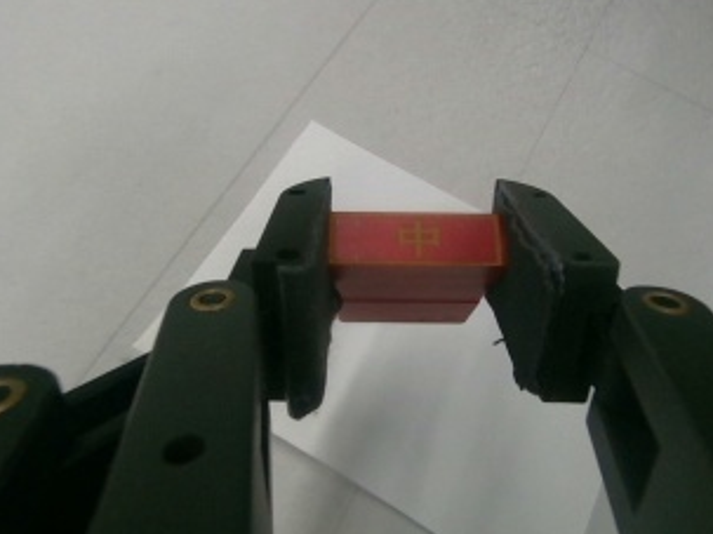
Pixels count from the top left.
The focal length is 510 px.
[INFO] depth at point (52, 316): 7 inches.
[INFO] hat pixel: Not found.
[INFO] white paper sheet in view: Yes.
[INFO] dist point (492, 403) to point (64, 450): 5 inches.
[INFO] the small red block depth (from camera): 4 inches.
